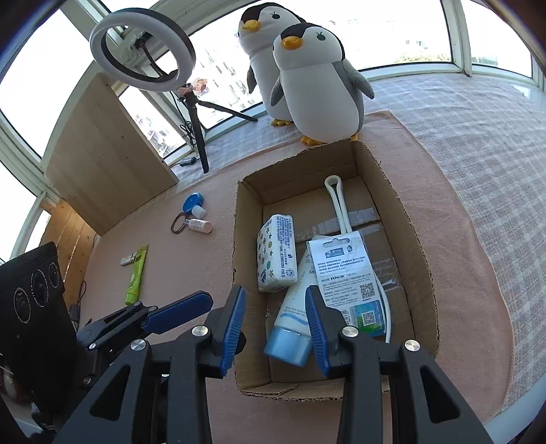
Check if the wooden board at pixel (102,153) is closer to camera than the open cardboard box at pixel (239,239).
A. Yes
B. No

B.

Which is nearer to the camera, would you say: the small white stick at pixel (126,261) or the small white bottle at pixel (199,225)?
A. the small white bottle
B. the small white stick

A.

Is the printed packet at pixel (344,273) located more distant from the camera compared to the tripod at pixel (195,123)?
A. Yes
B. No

B.

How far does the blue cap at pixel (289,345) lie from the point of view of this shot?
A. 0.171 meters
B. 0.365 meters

A.

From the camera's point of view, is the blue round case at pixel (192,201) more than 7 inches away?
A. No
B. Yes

B.

